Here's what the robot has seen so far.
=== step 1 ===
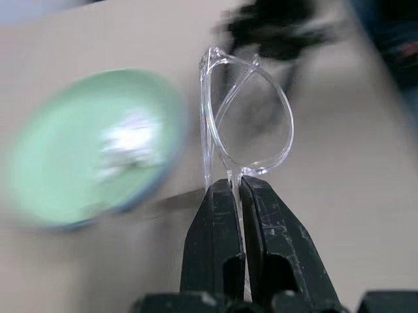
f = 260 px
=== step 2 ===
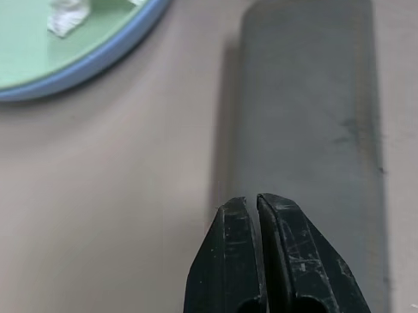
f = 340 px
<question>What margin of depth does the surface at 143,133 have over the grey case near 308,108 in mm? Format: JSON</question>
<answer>{"estimate_mm": 57}</answer>
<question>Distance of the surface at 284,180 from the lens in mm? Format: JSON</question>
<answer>{"estimate_mm": 111}</answer>
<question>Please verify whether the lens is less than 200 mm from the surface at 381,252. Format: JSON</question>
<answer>{"estimate": true}</answer>
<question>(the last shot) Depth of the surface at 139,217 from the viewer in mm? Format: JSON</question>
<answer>{"estimate_mm": 158}</answer>
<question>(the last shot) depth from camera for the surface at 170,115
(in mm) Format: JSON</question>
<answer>{"estimate_mm": 173}</answer>
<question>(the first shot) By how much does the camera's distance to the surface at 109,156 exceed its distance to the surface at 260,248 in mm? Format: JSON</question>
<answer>{"estimate_mm": 197}</answer>
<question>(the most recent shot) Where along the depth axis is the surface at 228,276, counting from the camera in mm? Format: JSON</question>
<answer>{"estimate_mm": 63}</answer>
